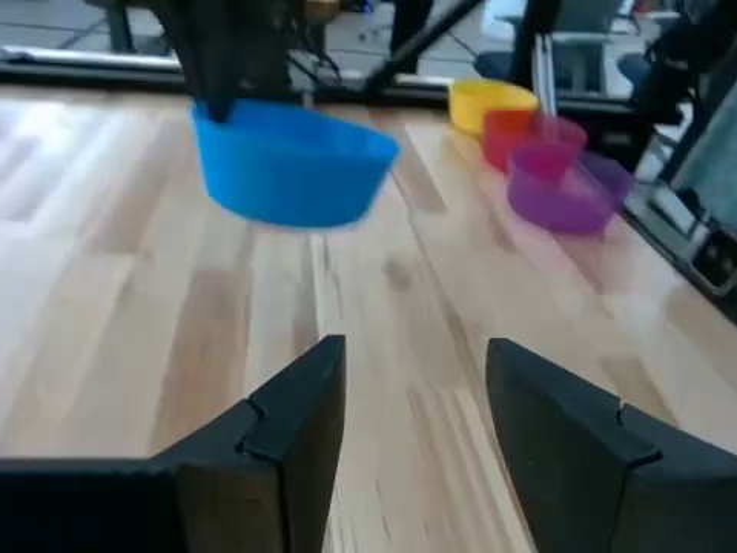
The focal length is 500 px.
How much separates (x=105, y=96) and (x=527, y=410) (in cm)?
81.6

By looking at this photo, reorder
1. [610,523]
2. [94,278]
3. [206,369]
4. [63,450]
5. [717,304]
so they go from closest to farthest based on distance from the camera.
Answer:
[610,523] < [63,450] < [206,369] < [94,278] < [717,304]

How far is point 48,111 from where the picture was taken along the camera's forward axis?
0.657 metres

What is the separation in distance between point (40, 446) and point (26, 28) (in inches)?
131.84

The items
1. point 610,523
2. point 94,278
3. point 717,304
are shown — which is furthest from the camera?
point 717,304

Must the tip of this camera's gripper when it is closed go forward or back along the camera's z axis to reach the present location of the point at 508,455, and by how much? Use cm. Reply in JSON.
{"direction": "back", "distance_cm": 1.8}

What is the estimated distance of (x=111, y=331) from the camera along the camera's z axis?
332 millimetres

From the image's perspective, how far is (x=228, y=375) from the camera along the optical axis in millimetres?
309

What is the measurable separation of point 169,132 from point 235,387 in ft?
1.481

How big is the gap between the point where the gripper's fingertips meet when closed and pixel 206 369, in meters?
0.235

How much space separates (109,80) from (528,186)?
62.6cm

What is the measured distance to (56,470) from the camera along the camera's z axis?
0.036 metres

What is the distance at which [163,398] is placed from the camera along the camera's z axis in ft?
0.952

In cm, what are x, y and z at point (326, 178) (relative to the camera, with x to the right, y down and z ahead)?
(-2.1, -4.9, 25.1)

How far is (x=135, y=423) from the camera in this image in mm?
275

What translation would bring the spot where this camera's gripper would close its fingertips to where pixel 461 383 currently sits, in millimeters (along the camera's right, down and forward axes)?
(49, 49, 212)

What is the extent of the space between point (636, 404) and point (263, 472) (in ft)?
1.080

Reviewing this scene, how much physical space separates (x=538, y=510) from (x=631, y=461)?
2.8 centimetres

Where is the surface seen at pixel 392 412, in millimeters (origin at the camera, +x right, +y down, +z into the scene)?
(14, 82, 298)

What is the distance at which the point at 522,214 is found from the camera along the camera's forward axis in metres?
0.513

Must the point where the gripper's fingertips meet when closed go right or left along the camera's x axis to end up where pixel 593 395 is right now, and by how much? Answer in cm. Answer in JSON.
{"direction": "right", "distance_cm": 2.4}

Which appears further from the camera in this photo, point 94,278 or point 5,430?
point 94,278

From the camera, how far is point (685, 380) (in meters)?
0.341

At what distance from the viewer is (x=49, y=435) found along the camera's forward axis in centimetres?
26.3

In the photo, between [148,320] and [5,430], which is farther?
[148,320]

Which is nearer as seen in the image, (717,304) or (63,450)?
(63,450)

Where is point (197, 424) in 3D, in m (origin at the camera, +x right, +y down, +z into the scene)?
(-0.096, 0.083, 0.278)
